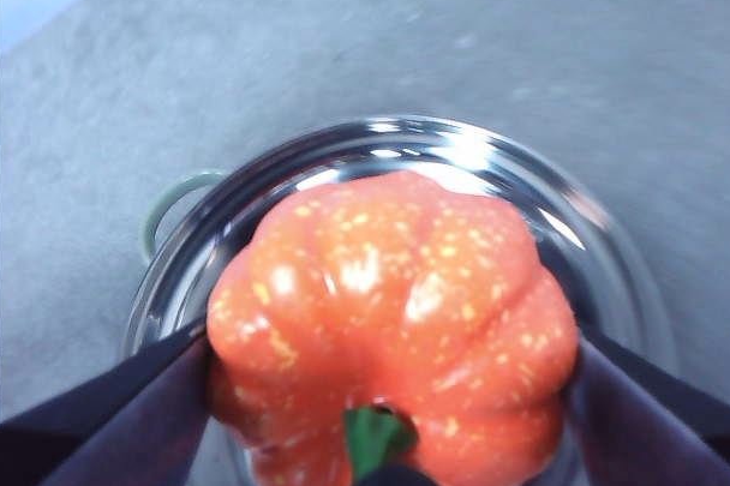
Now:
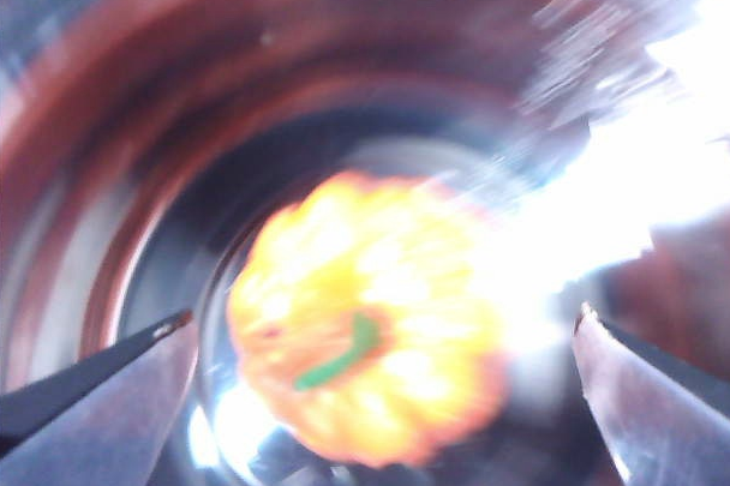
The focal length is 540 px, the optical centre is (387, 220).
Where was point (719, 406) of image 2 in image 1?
on the gripper
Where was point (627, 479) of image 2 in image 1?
on the gripper
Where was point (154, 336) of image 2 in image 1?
on the gripper
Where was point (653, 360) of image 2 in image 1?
on the gripper
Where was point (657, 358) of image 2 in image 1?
on the gripper
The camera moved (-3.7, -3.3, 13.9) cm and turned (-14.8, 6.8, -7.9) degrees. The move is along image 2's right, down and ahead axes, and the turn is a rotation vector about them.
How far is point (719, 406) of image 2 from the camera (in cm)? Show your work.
Match in image 1: it moves with the camera, so can't triangulate
Depth by eye: about 8.8 cm
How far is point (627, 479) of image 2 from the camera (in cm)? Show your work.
Match in image 1: it moves with the camera, so can't triangulate
Depth by eye: about 10.8 cm
